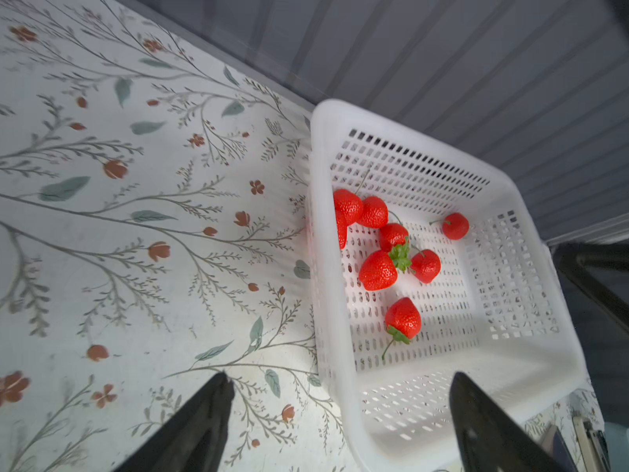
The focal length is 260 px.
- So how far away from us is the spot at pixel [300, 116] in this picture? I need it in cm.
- about 35.7 centimetres
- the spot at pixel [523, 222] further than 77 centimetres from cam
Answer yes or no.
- no
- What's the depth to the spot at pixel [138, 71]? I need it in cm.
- about 27.4 centimetres
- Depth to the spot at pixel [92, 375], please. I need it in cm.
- about 18.5 centimetres
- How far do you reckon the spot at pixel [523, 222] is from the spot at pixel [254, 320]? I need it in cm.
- about 37.3 centimetres
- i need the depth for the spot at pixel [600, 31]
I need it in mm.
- about 276 millimetres
